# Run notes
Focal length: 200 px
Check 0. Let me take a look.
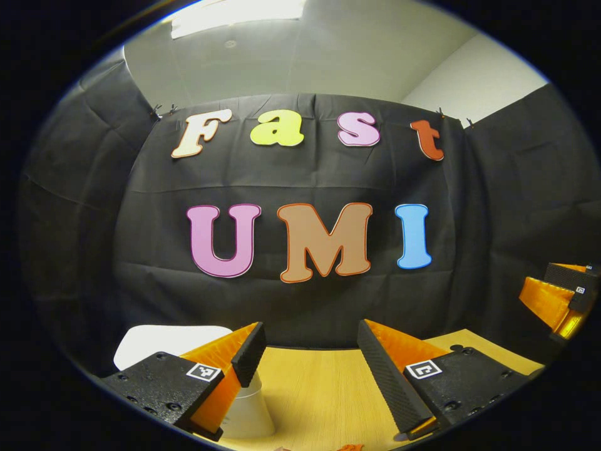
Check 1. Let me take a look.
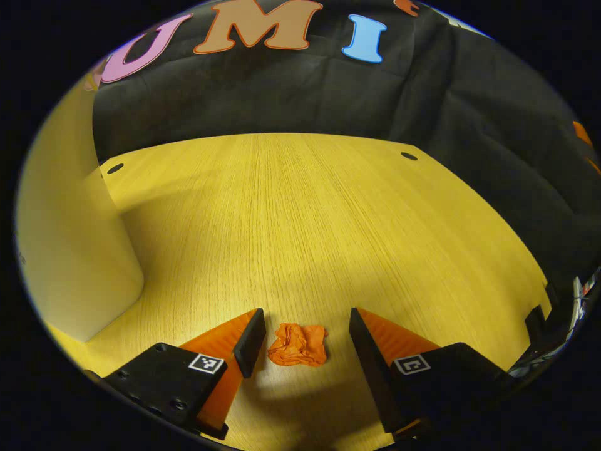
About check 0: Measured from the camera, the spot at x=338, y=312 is 640 mm away.
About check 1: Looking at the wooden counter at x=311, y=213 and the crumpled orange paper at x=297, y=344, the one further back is the wooden counter.
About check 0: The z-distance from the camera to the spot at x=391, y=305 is 629 mm.
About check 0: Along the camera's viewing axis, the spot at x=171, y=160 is 730 mm out.
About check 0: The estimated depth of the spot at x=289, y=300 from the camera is 647 mm.
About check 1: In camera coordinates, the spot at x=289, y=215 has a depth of 260 mm.
